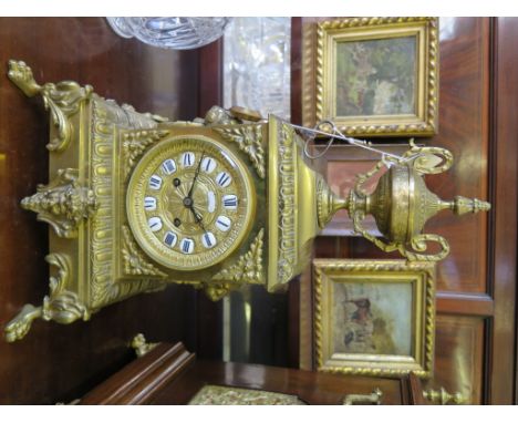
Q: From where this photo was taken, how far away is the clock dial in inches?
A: The clock dial is at a depth of 21.6 inches.
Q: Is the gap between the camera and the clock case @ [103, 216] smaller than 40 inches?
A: Yes.
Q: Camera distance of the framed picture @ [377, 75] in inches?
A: The photo places the framed picture @ [377, 75] at a depth of 28.7 inches.
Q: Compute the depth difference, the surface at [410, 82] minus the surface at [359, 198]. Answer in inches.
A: The surface at [410, 82] sits deeper in the scene than the surface at [359, 198], by 5.5 inches.
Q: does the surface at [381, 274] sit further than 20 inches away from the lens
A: Yes.
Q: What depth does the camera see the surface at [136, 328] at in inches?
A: The camera is separated from the surface at [136, 328] by 27.1 inches.
